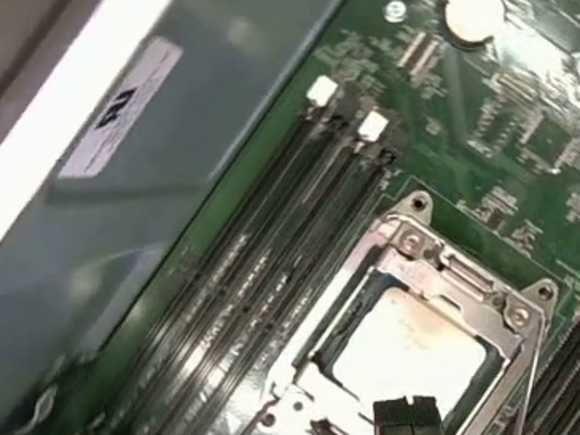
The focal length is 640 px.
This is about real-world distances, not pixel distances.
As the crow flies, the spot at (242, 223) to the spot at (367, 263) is five centimetres.
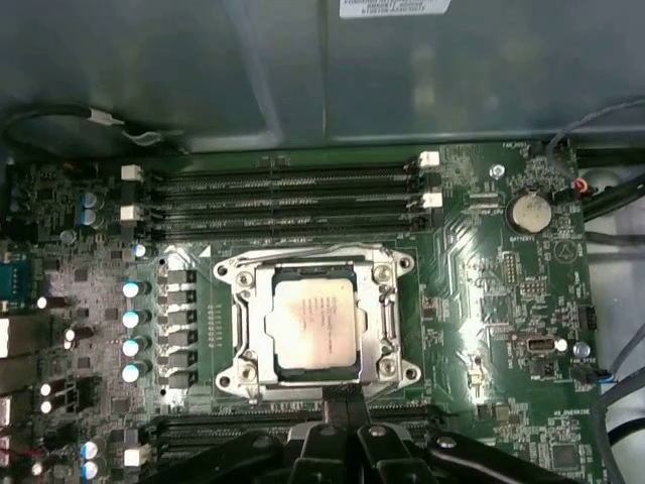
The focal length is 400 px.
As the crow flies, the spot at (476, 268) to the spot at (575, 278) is five centimetres.
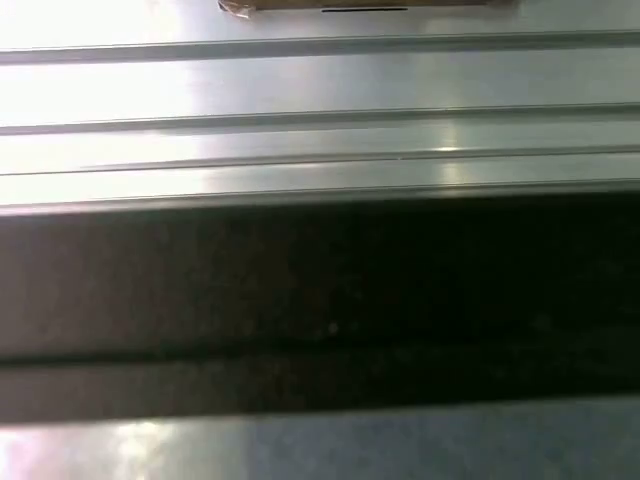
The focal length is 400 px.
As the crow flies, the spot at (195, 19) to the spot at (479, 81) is fifteen centimetres.
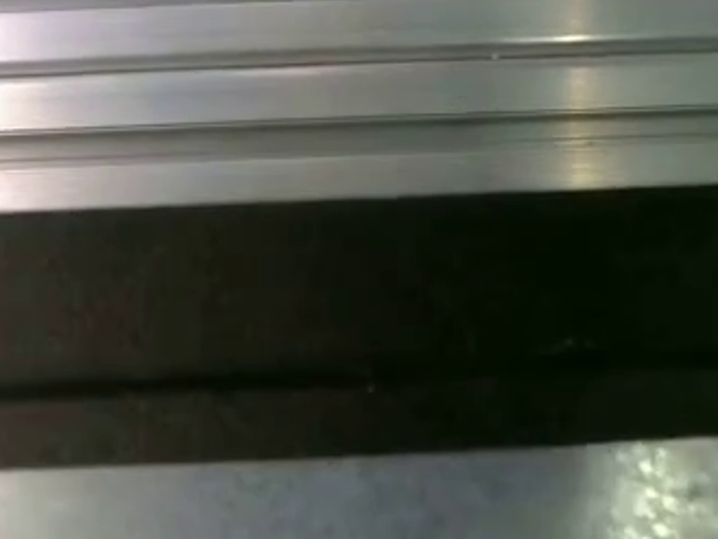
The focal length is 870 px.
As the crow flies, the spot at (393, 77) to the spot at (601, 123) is five centimetres.
